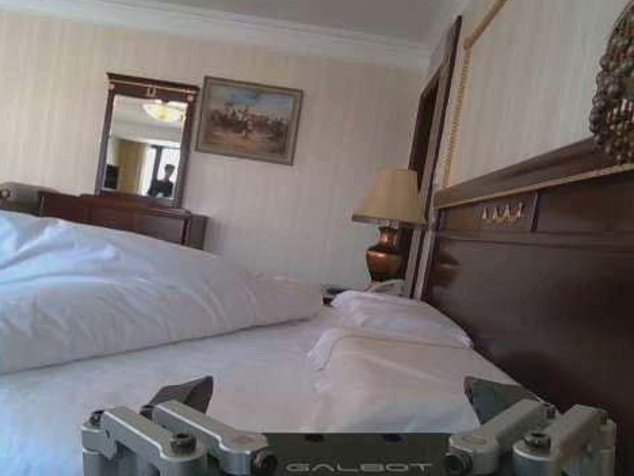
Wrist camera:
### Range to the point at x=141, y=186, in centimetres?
The camera is 429.0 centimetres from the point at x=141, y=186.

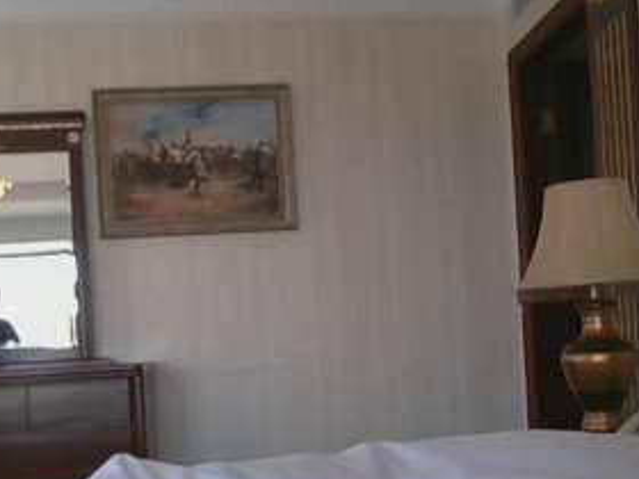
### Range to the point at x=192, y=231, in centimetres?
The camera is 367.0 centimetres from the point at x=192, y=231.

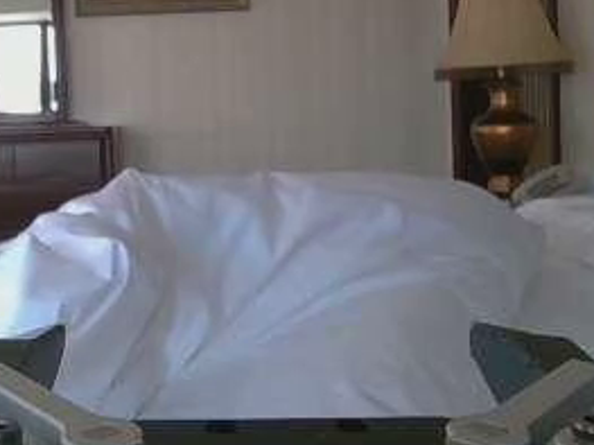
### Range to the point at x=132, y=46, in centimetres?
The camera is 396.9 centimetres from the point at x=132, y=46.

